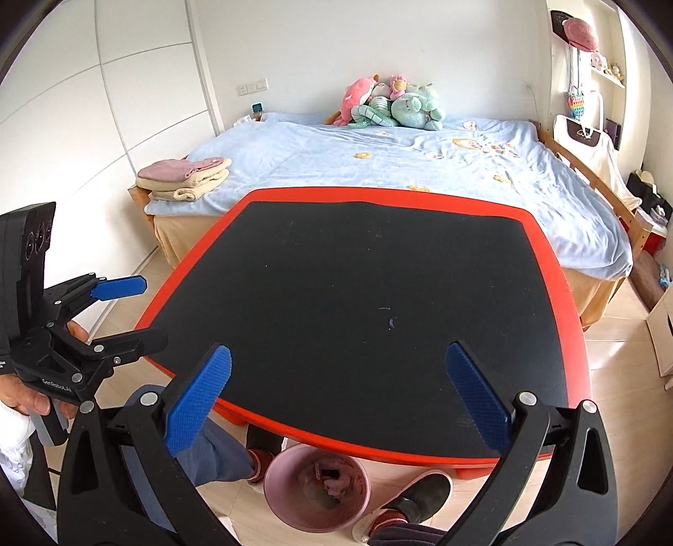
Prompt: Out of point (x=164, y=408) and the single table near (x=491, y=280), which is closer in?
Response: Point (x=164, y=408)

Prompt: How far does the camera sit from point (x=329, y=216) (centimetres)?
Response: 52.3 centimetres

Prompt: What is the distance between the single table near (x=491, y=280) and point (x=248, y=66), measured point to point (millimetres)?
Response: 1987 millimetres

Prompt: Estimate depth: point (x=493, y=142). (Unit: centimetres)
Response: 102.3 centimetres

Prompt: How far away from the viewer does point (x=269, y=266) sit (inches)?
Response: 17.1 inches

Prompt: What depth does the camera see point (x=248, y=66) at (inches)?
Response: 52.9 inches

